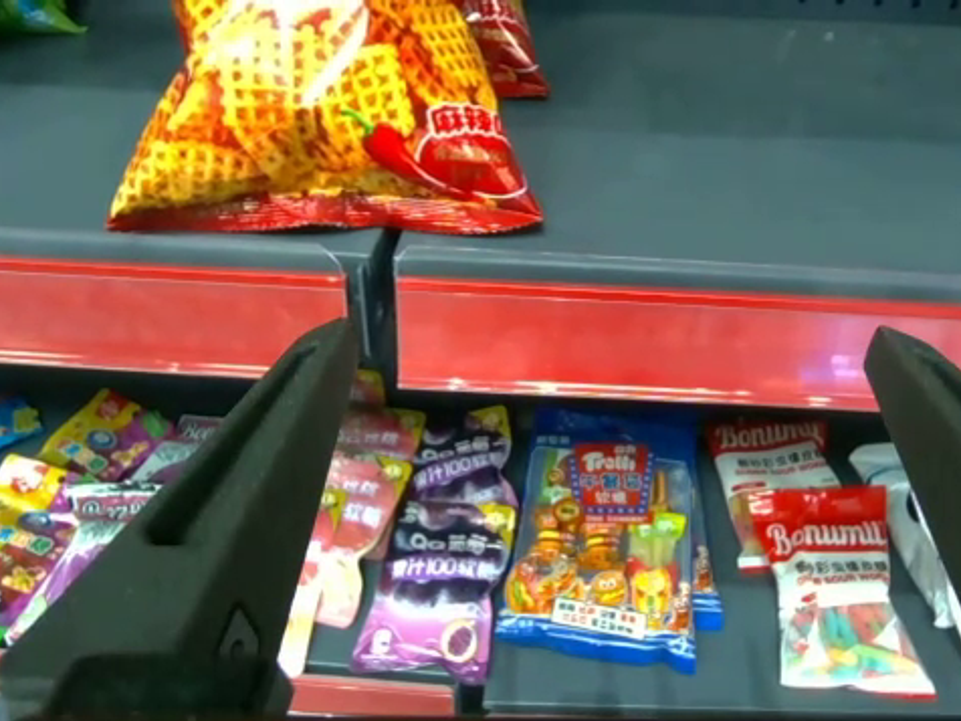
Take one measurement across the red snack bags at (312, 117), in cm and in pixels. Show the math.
Actual span ≈ 10.6 cm
Endpoints: (150, 117), (499, 117)
Span in the image = 499 - 150 = 349 px
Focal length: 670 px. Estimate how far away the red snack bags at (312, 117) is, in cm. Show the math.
Depth = focal length * actual span / span in the image = 670 * 10.6 / 349 = 20.3 cm
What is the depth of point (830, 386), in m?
0.206
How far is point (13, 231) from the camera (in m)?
0.209
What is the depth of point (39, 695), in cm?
5.9
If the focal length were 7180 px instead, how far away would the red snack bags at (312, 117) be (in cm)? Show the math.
Depth = focal length * actual span / span in the image = 7180 * 10.6 / 349 = 218.1 cm
